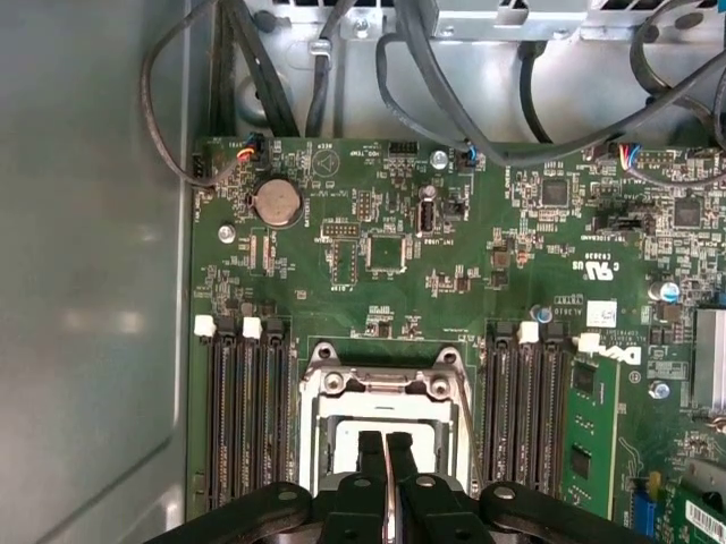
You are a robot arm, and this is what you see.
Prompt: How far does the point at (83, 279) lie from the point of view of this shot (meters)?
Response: Roughly 0.136 meters.

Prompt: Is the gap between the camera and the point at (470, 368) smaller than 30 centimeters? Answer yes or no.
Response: Yes

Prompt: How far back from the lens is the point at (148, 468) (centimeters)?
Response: It's about 17.6 centimeters away.

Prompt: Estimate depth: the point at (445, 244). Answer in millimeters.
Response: That's 200 millimeters.

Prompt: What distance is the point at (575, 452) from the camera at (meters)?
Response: It's about 0.184 meters away.

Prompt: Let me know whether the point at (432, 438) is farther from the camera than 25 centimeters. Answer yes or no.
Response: No

